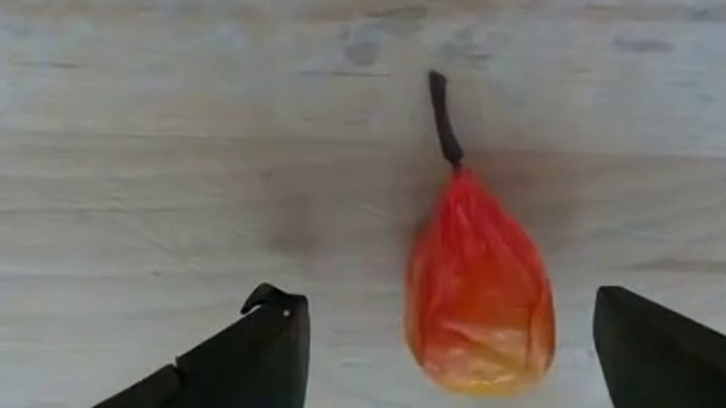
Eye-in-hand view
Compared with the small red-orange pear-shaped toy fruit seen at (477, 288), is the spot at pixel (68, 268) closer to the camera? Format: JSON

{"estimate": false}

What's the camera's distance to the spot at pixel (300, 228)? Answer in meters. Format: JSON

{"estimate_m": 0.111}

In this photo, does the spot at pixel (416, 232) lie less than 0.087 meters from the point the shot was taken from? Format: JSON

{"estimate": false}

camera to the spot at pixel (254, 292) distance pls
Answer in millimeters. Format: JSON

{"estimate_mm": 118}

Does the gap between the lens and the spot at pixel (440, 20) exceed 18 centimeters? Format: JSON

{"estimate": false}

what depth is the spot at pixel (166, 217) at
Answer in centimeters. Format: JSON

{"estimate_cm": 10.9}

